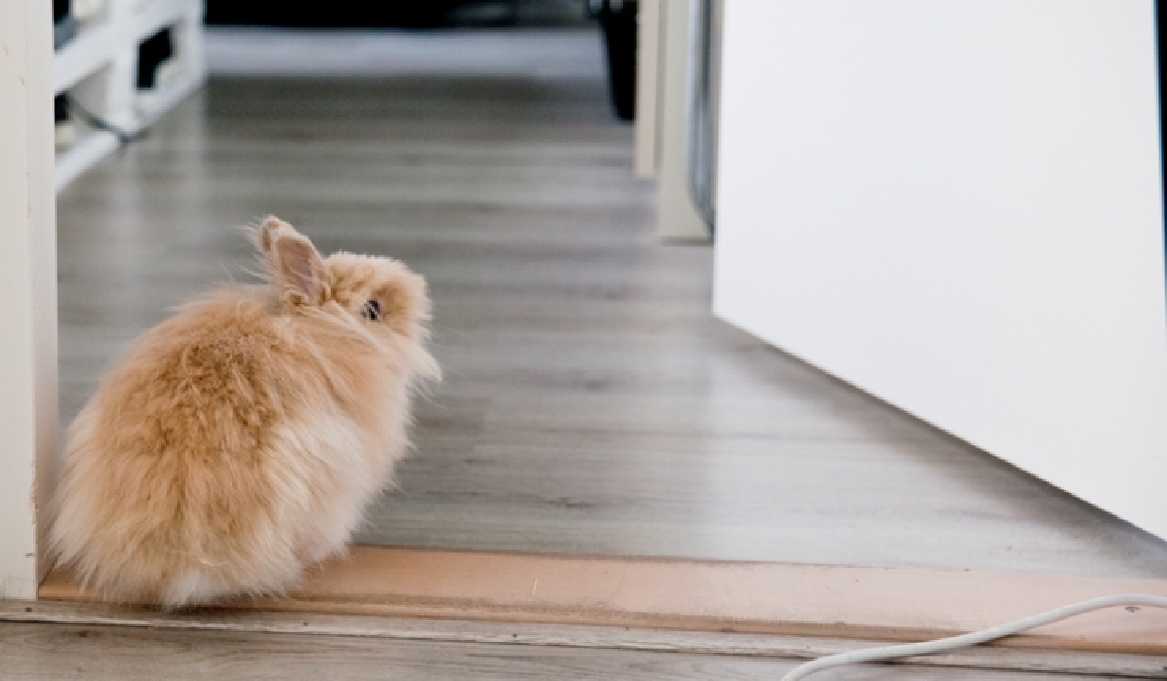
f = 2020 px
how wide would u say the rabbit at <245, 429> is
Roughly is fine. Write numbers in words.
Six inches.
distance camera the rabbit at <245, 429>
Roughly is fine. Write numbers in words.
Forty-three inches.
